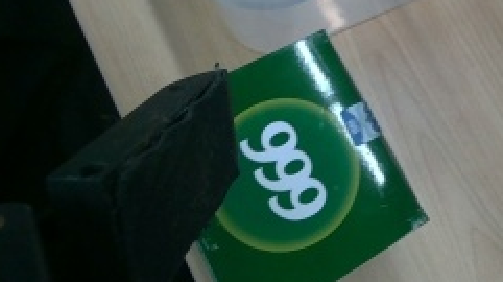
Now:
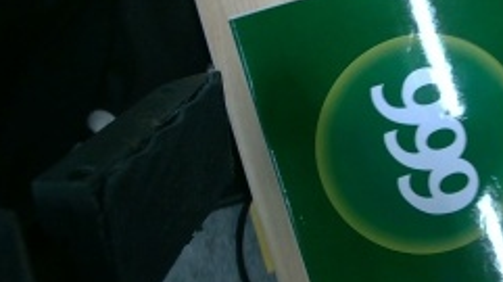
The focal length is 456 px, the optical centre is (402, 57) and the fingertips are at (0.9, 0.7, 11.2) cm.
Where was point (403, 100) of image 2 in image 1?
[263, 146]
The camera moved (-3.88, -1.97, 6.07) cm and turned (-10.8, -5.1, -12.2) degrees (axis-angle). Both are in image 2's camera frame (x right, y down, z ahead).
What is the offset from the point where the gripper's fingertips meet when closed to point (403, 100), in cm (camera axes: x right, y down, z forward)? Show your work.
Same point in image 1: (263, 146)
Lens distortion: small
Without the rotation = (263, 146) rotated by (10.8, 5.1, 12.2) degrees = (302, 33)
Disparity in x = 302 - 403 = -101 px
Pixels from centre = 302 - 402 = -100 px
Depth = (focal length * move right - pixels from centre * move ahead) / disparity = (456 * (-3.88) - (-100) * 6.07) / (-101) = (-1769.28 - (-607)) / (-101) = -1162.28 / (-101) = 11.5 cm
Right of the camera = (x - centre x) * depth / focal length = (403 - 402) * 11.5 / 456 = 0.0 cm
Down from the camera = (y - centre y) * depth / focal length = (100 - 57) * 11.5 / 456 = 1.1 cm
Offset = (right, down, depth) - fingertips = (0.0, 1.1, 11.5) - (0.9, 0.7, 11.2) = (-0.9, 0.4, 0.3) cm
If I closed now, would that point be between the fingertips? yes
